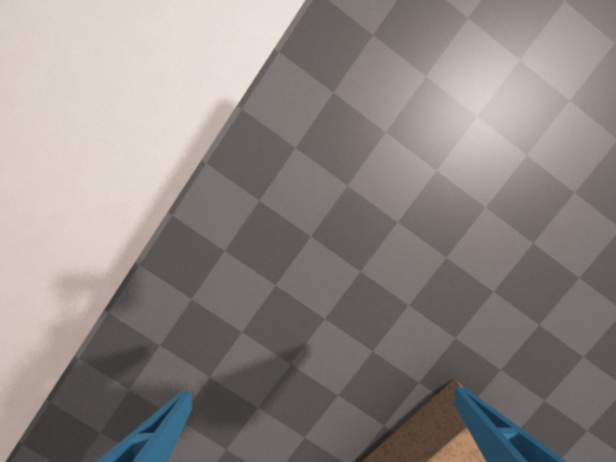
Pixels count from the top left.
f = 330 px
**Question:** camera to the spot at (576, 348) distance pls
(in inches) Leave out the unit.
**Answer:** 9.5

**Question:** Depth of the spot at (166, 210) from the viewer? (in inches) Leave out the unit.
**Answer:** 34.1

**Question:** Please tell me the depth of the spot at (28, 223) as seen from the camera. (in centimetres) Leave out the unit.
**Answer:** 87.8

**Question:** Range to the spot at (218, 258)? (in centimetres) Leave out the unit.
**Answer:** 23.6

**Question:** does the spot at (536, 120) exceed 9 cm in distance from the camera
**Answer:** yes

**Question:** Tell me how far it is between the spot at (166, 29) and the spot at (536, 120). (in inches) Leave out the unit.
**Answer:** 34.2

